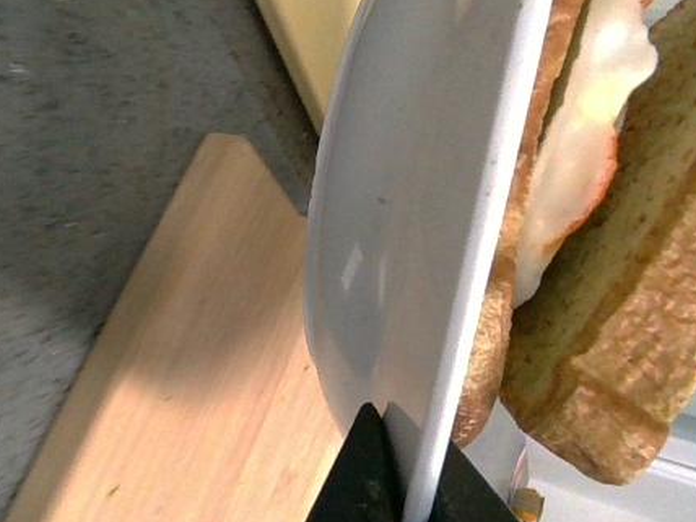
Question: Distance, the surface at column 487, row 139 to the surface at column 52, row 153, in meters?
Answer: 0.128 m

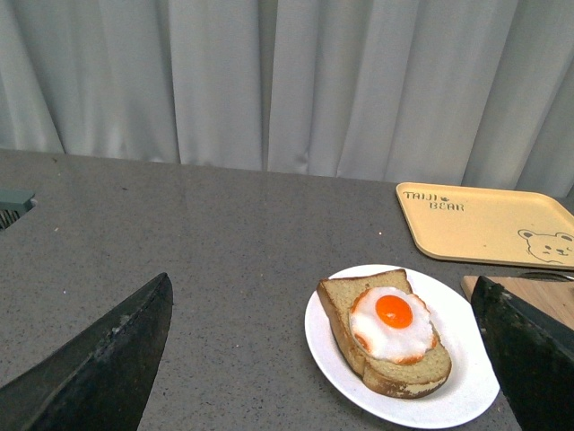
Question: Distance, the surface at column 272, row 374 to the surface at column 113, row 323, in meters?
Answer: 0.311 m

